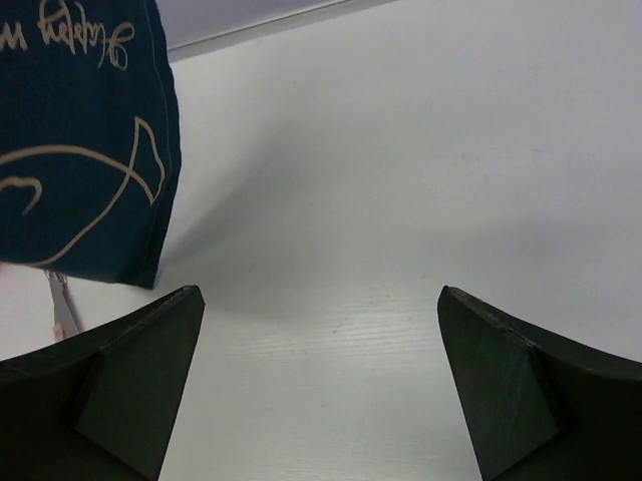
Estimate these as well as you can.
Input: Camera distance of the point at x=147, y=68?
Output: 12.9 inches.
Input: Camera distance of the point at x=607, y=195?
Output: 13.5 inches.
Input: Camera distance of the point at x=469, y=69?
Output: 16.8 inches.
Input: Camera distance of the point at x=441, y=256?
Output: 14.7 inches.
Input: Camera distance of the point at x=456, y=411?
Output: 12.9 inches.
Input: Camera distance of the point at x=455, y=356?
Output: 5.1 inches.
